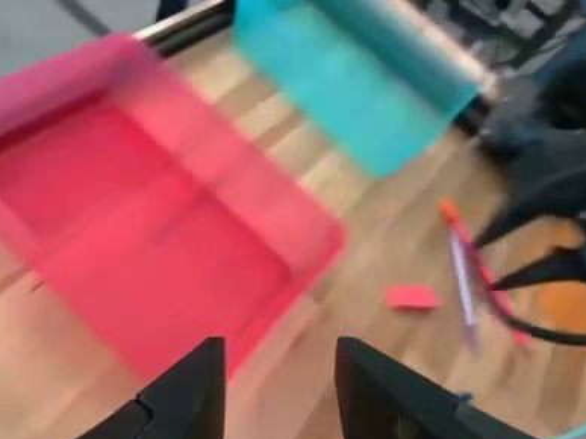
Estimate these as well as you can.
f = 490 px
What is the longest measurement of the pink bin at (114, 179) (cm)? No need to be exact. Return JSON. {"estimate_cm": 27}
Estimate the distance that separates the pink pencil at (447, 206) and the pink bin at (114, 179). (in cm) No need to be exact. Return JSON. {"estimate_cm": 37}
the pink eraser at (411, 295) or the pink bin at (114, 179) nearer to camera
Return JSON. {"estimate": "pink bin"}
